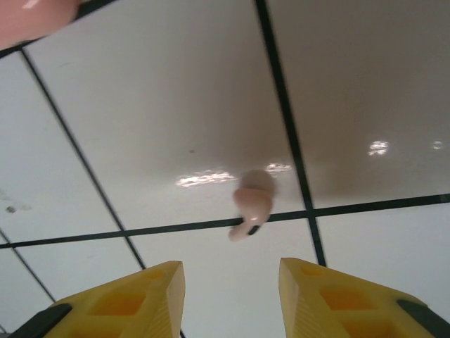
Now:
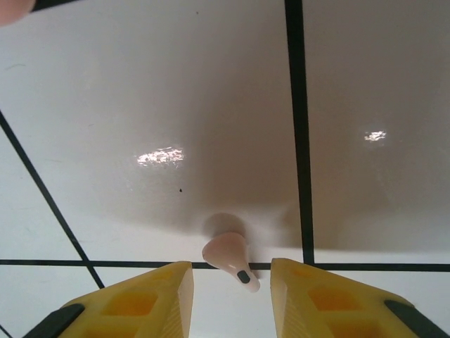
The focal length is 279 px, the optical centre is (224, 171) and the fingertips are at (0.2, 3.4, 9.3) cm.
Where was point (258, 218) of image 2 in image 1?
[268, 173]
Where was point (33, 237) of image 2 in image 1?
[81, 212]
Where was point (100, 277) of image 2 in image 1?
[134, 247]
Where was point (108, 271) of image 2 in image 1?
[142, 239]
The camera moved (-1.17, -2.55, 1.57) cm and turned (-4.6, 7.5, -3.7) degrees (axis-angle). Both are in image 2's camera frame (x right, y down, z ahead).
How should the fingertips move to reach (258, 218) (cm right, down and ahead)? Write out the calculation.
In image 1: (268, 173)
Lens distortion: small
With the camera's turn undone = (268, 173) rotated by (4.6, -7.5, 3.7) degrees = (232, 152)
Shift in y = 152 - 218 = -66 px
Pixels from centre = 152 - 171 = -19 px
Depth = (focal length * move down - pixels from centre * move ahead) / shift = (279 * (-2.55) - (-19) * 1.57) / (-66) = (-711.45 - (-29.83)) / (-66) = -681.62 / (-66) = 10.3 cm
Right of the camera = (x - centre x) * depth / focal length = (258 - 224) * 10.3 / 279 = 1.3 cm
Down from the camera = (y - centre y) * depth / focal length = (218 - 171) * 10.3 / 279 = 1.7 cm
From the fingertips = (right, down, depth) - fingertips = (1.3, 1.7, 10.3) - (0.2, 3.4, 9.3) = (1.1, -1.7, 1.0) cm
Would the fingertips close on that exact spot? no
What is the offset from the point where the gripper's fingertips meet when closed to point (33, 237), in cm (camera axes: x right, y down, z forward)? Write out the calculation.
In image 1: (81, 212)
Lens distortion: small
With the camera's turn undone = (81, 212) rotated by (4.6, -7.5, 3.7) degrees = (31, 181)
Shift in y = 181 - 237 = -56 px
Pixels from centre = 181 - 171 = 10 px
Depth = (focal length * move down - pixels from centre * move ahead) / shift = (279 * (-2.55) - 10 * 1.57) / (-56) = (-711.45 - 15.7) / (-56) = -727.15 / (-56) = 13.0 cm
Right of the camera ≈ -9.1 cm
Down from the camera ≈ 3.1 cm
From the fingertips = (right, down, depth) - fingertips = (-9.1, 3.1, 13.0) - (0.2, 3.4, 9.3) = (-9.3, -0.3, 3.7) cm
Would the fingertips close on that exact spot? no
